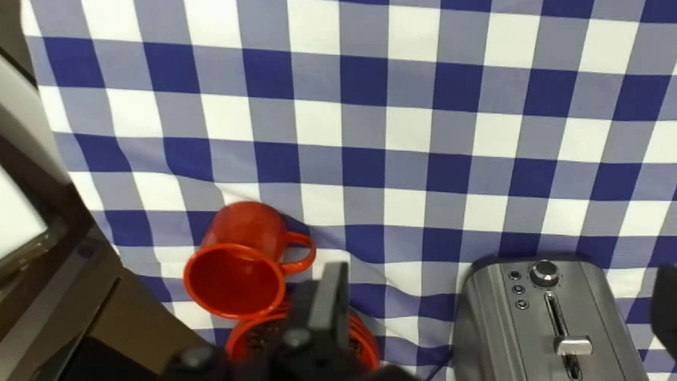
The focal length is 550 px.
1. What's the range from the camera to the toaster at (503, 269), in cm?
Around 54.3 centimetres.
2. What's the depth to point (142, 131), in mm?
Around 525 millimetres.
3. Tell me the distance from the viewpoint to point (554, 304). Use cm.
Around 50.2 centimetres.
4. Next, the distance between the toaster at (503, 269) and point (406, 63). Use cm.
Around 22.8 centimetres.
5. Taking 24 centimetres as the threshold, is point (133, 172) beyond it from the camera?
Yes.
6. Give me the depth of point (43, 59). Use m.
Around 0.496 metres.
